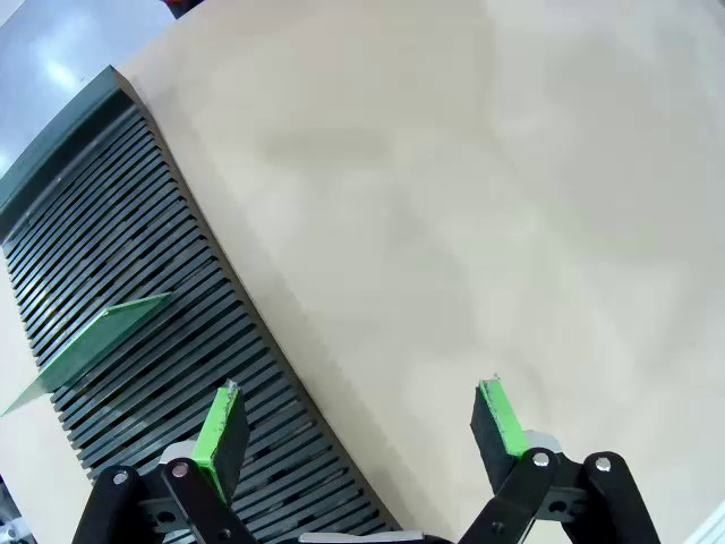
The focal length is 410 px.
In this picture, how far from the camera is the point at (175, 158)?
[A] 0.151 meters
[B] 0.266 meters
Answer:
B
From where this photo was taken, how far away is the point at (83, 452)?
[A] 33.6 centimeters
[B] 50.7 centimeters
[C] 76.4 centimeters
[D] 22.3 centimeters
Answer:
D
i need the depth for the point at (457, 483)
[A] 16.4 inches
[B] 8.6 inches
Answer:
B
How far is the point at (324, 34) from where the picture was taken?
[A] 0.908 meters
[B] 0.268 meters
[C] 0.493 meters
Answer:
B
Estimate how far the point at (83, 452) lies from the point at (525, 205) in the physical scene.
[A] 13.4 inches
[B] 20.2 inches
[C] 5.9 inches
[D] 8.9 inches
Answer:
A
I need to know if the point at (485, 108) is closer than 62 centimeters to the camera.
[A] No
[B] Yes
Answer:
B
